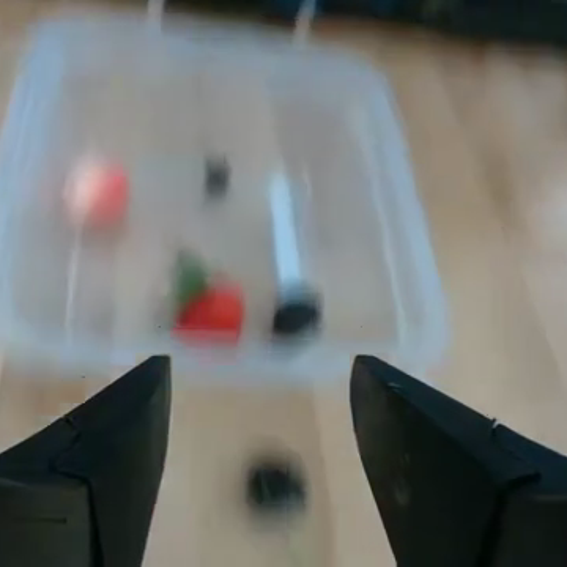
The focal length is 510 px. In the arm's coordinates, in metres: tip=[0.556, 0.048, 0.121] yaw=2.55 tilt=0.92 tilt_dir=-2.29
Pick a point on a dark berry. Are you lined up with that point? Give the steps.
Dark berry: at (270, 482)
Spot straight below the gripper: (191, 489)
Error right in the image ≈ 0.033 m
Error up in the image ≈ 0.002 m
Image right, in the arm's axes = (cos(yaw), sin(yaw)) = (cos(2.55), sin(2.55)) = (-0.830, 0.558)
Image up, in the arm's axes = (-sin(yaw), cos(yaw)) = (-0.558, -0.830)
Move = error right · image right + error up · image up = 0.033 · (-0.830, 0.558) + 0.002 · (-0.558, -0.830) = (-0.029, 0.017) m
Target = tip + move = (0.556, 0.048) + (-0.029, 0.017) = (0.527, 0.065) m
Length of the move = √((-0.029)² + 0.017²) = 0.034 m
Lined up (within 0.02 m)? 0.034 ≥ 0.02, so no
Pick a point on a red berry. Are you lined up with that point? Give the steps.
Red berry: at (211, 307)
Spot straight below the gripper: (191, 489)
Error right in the image ≈ 0.003 m
Error up in the image ≈ 0.067 m
Image right, in the arm's axes = (cos(yaw), sin(yaw)) = (cos(2.55), sin(2.55)) = (-0.830, 0.558)
Image up, in the arm's axes = (-sin(yaw), cos(yaw)) = (-0.558, -0.830)
Move = error right · image right + error up · image up = 0.003 · (-0.830, 0.558) + 0.067 · (-0.558, -0.830) = (-0.040, -0.054) m
Target = tip + move = (0.556, 0.048) + (-0.040, -0.054) = (0.516, -0.006) m
Length of the move = √((-0.040)² + (-0.054)²) = 0.067 m
Lined up (within 0.02 m)? 0.067 ≥ 0.02, so no
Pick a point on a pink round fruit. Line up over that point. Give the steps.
Pink round fruit: at (95, 192)
Spot straight below the gripper: (191, 489)
Error right in the image ≈ -0.053 m
Error up in the image ≈ 0.122 m
Image right, in the arm's axes = (cos(yaw), sin(yaw)) = (cos(2.55), sin(2.55)) = (-0.830, 0.558)
Image up, in the arm's axes = (-sin(yaw), cos(yaw)) = (-0.558, -0.830)
Move = error right · image right + error up · image up = -0.053 · (-0.830, 0.558) + 0.122 · (-0.558, -0.830) = (-0.024, -0.131) m
Target = tip + move = (0.556, 0.048) + (-0.024, -0.131) = (0.532, -0.083) m
Length of the move = √((-0.024)² + (-0.131)²) = 0.133 m
Lined up before the move (within 0.02 m)? 0.133 ≥ 0.02, so no
